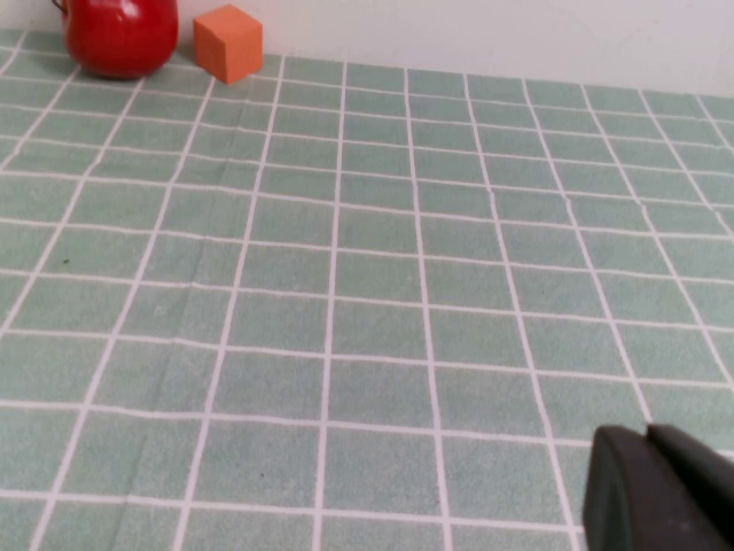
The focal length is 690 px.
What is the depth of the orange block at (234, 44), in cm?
50.3
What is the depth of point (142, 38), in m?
0.466
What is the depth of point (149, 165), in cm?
42.2
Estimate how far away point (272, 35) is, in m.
0.548
